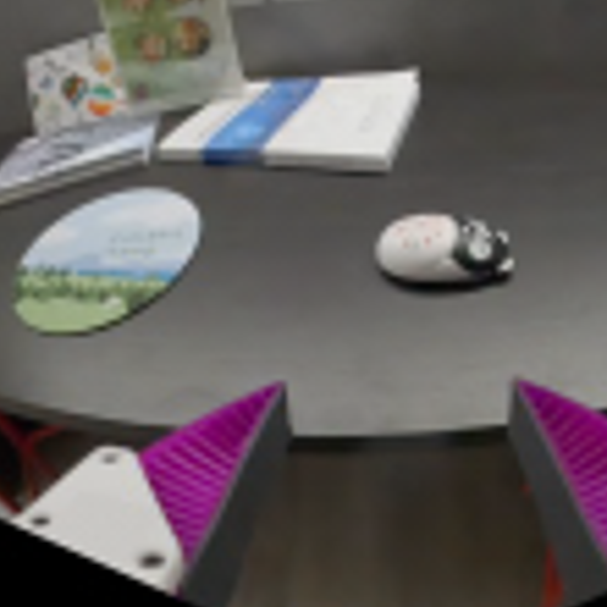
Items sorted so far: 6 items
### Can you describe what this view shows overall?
A dark tabletop with a curved front edge holds several items, including printed cards and papers towards the back. Two gripper fingers with purple ridged inner parts reach in from the bottom of the view.

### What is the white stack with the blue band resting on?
The dark table

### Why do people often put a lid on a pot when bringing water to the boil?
The lid traps heat, so the water boils sooner.

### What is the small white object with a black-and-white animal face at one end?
A computer mouse, it seems

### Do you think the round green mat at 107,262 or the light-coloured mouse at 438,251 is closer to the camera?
The light-coloured mouse

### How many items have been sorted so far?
6 items

